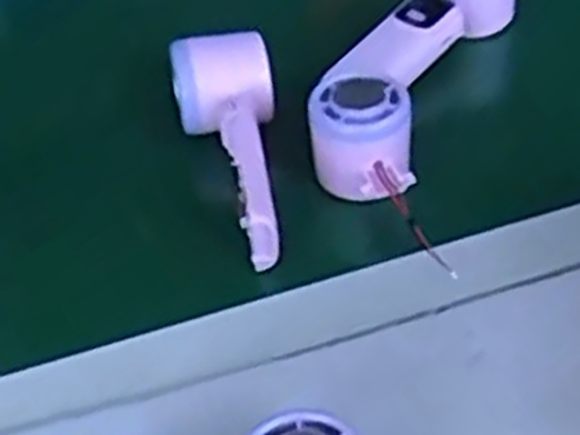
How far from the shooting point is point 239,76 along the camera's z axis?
0.608m

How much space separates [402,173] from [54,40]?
0.529 m

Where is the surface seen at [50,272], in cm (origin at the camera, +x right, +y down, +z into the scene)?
(-23.5, 5.5, 101.7)

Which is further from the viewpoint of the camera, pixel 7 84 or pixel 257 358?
pixel 7 84

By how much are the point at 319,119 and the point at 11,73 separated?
48.2 cm

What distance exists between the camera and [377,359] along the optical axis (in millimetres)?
481

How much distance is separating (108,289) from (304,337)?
1.929 feet

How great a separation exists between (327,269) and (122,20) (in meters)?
0.320

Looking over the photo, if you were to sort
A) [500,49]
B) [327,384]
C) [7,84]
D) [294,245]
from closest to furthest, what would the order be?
[327,384] → [500,49] → [7,84] → [294,245]

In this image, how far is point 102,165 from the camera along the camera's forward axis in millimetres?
1038

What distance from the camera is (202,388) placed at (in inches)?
18.63

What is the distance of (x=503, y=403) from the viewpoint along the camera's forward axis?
0.460 metres

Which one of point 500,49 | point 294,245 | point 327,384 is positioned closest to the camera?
point 327,384

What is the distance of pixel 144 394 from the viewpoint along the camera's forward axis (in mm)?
479

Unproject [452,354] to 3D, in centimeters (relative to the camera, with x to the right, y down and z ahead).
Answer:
(7.8, 6.6, 48.2)

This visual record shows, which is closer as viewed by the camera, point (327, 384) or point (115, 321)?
point (327, 384)

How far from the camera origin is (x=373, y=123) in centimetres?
55.5

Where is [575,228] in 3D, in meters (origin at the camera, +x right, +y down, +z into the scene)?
(0.155, 0.006, 0.541)

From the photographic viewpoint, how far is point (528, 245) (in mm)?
536

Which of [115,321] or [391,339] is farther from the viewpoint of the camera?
[115,321]

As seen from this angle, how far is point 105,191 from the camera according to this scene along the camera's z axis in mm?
1046

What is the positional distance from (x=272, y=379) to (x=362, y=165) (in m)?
0.146

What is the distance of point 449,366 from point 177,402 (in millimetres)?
129
